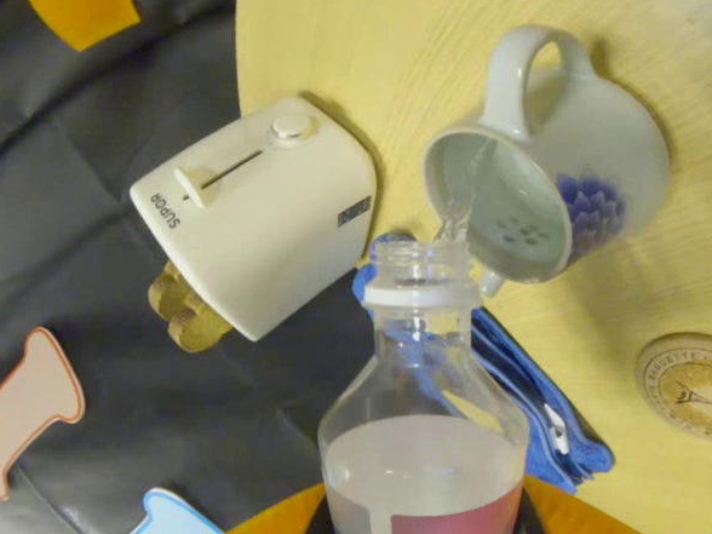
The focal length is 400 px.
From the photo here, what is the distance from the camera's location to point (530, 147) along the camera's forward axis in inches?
3.89

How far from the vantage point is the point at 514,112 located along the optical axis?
97mm

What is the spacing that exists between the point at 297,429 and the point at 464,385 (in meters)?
0.362

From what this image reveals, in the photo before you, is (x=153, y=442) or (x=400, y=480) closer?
(x=400, y=480)

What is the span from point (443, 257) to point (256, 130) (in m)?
0.232

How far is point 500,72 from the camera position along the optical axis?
0.300 feet

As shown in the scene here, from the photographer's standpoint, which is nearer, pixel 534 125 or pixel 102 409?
pixel 534 125

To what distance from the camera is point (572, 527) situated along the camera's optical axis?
7.5 centimetres

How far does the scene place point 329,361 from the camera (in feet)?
1.401

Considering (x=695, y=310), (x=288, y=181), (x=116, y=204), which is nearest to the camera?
(x=695, y=310)

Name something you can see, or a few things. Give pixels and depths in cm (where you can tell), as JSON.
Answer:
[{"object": "open white teapot", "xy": [570, 148], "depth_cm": 10.0}, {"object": "round wooden coaster", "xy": [710, 386]}, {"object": "clear water bottle", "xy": [423, 481]}]

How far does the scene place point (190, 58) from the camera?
340mm

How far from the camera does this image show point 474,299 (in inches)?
3.77

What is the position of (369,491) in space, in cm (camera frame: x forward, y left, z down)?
(8.3, -0.2, 6.4)

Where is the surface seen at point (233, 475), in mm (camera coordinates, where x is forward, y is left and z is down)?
(365, 150, 258)

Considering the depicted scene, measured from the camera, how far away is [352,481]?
0.283 ft

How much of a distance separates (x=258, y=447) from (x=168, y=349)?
0.162 meters

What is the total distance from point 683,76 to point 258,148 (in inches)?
10.10
